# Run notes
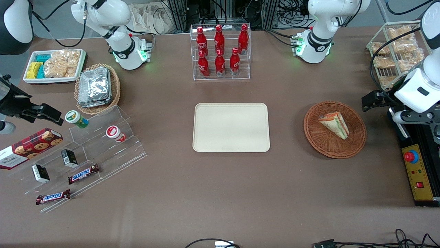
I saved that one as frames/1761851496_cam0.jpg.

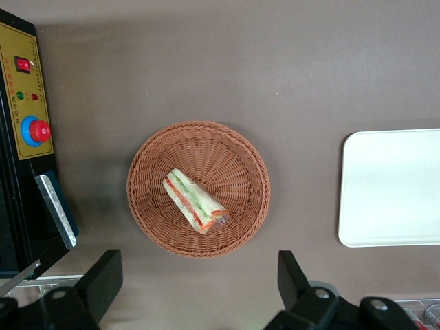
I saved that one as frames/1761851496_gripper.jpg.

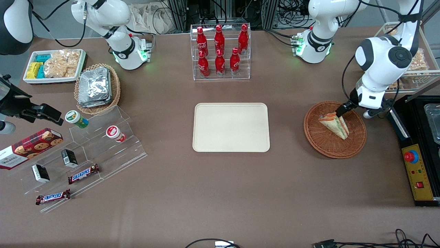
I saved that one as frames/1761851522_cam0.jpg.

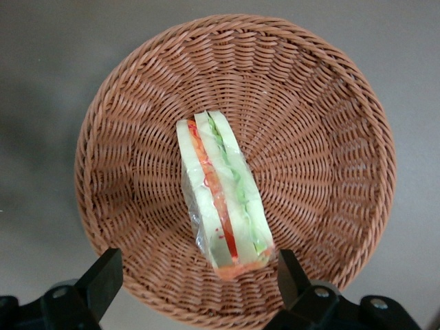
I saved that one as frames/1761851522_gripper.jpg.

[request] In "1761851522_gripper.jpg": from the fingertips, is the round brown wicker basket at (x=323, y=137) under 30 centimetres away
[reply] Yes.
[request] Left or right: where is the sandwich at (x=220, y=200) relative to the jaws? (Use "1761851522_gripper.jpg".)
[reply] Right, as far as I can tell.
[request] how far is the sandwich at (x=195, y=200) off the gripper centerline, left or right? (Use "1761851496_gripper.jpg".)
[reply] Close to 3.6 centimetres left.
